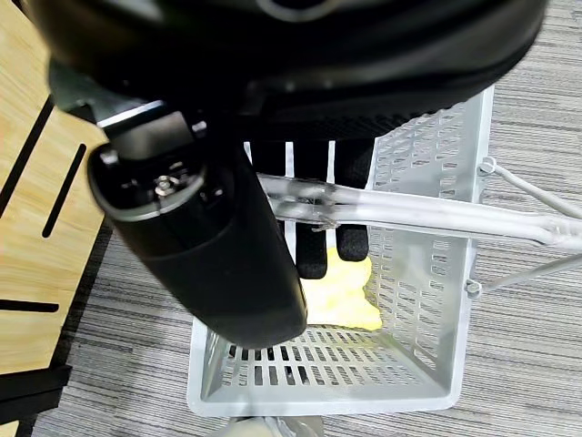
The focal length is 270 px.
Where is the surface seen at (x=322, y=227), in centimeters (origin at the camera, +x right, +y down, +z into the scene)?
(1.3, 0.0, 11.0)

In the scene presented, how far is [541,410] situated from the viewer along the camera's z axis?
0.503 m

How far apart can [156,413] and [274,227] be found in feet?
2.127

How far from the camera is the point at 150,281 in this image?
0.631 metres

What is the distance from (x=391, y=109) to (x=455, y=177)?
0.878 feet

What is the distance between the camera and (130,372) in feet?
1.874

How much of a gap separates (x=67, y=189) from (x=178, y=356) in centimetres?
39.6

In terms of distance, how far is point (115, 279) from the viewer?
2.090ft

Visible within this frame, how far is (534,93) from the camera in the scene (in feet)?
2.366

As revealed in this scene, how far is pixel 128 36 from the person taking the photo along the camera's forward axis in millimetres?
40

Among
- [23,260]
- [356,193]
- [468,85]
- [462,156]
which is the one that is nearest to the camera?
[468,85]

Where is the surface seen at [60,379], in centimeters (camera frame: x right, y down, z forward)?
(-46.7, 31.1, 55.7)

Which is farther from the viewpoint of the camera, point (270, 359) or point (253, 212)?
point (270, 359)

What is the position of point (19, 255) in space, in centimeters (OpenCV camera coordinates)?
(-45.1, 4.8, 45.7)

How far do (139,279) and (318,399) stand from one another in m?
0.524

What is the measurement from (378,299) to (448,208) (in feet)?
1.080

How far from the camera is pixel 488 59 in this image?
0.049 metres

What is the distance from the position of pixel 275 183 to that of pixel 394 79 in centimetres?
5.6

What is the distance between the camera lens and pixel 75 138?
53.5cm

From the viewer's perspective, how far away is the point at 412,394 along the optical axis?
0.284 m

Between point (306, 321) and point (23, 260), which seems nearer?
point (306, 321)

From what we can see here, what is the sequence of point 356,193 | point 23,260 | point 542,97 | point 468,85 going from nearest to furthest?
point 468,85 < point 356,193 < point 23,260 < point 542,97
